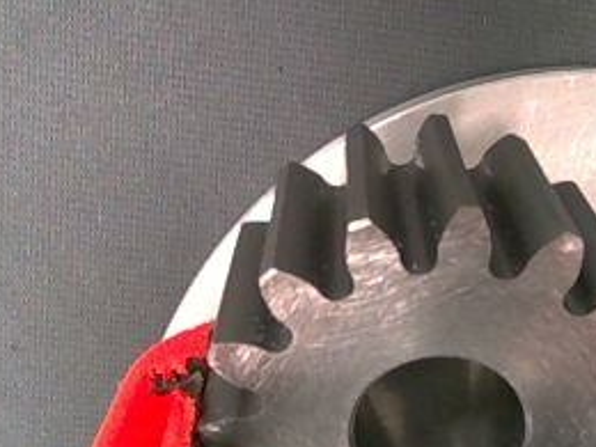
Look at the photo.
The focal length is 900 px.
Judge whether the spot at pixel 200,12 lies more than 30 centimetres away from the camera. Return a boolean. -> false
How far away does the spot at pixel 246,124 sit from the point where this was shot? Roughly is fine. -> around 13 centimetres
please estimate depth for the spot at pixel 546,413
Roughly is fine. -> around 8 centimetres
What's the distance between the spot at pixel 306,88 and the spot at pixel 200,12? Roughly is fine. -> around 2 centimetres
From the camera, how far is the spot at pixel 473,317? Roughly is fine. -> around 7 centimetres
